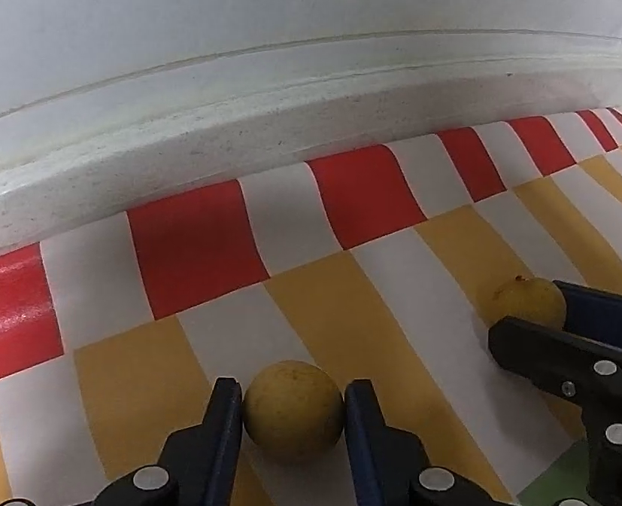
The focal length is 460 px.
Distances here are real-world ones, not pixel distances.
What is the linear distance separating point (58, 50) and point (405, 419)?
0.516 ft

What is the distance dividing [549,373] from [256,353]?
0.298 ft

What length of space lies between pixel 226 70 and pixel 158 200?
53 mm

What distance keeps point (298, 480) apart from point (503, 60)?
23.0 cm

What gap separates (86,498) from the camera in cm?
10.5

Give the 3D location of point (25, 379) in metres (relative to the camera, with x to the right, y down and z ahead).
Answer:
(-0.093, 0.040, 0.125)

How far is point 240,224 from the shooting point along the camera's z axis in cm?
16.9

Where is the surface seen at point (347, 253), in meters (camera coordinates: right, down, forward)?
(0.014, 0.000, 0.177)

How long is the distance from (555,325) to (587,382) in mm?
46

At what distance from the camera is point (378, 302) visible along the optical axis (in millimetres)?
163

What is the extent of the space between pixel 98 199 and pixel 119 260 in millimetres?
22

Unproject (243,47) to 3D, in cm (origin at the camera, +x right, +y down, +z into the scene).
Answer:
(-2.4, -7.5, 15.5)

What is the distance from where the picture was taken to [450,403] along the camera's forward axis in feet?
0.457

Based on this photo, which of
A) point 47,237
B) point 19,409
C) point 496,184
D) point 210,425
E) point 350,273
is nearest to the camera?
point 210,425

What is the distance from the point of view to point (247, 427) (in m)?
0.112

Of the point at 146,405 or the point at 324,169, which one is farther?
the point at 324,169

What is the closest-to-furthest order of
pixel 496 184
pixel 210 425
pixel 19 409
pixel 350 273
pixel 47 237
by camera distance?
pixel 210 425, pixel 19 409, pixel 47 237, pixel 350 273, pixel 496 184

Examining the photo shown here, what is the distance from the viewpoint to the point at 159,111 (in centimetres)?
14.8

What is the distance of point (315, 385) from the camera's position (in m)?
0.113

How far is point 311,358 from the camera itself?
145 millimetres

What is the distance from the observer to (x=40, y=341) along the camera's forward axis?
134mm

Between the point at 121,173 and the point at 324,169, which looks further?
the point at 324,169

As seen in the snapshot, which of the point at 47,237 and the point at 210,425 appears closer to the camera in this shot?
the point at 210,425
